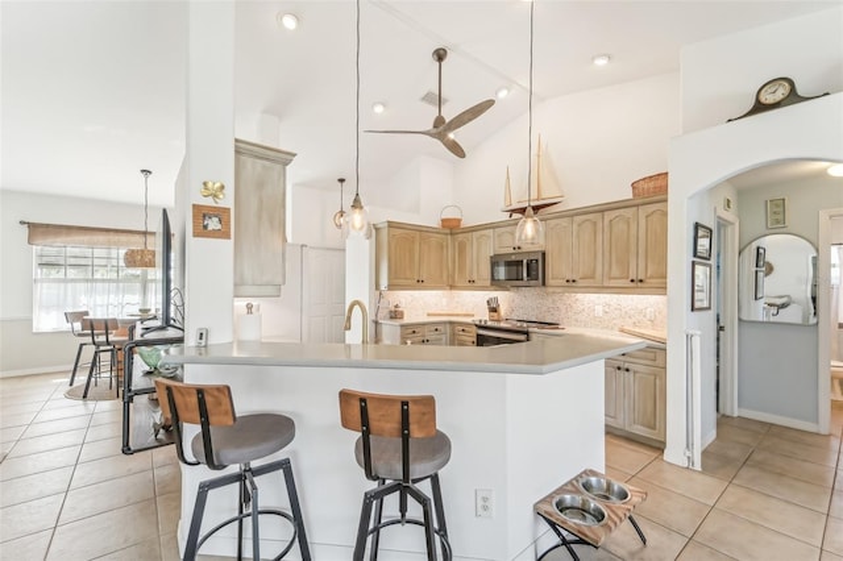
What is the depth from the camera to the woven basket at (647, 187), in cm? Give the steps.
Opposite edges: (631, 189), (667, 183)
Real span across the line of sight ≈ 36.5 cm
Span in pixels = √((667 - 631)² + (189 - 183)²) = 36 px
Focal length ≈ 370 px
Depth = focal length · real span / span in pixels = 370 · 36.5 / 36 = 375.1 cm
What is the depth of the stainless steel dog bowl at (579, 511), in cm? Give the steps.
Opposite edges: (553, 500), (605, 520)
Real span across the line of sight ≈ 30.0 cm
Span in pixels = √((605 - 553)² + (520 - 500)²) = 56 px
Depth = focal length · real span / span in pixels = 370 · 30.0 / 56 = 198.2 cm
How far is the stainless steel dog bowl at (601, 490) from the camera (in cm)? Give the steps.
Opposite edges: (578, 481), (629, 496)
Real span across the line of sight ≈ 30.5 cm
Span in pixels = √((629 - 578)² + (496 - 481)²) = 53 px
Depth = focal length · real span / span in pixels = 370 · 30.5 / 53 = 212.9 cm
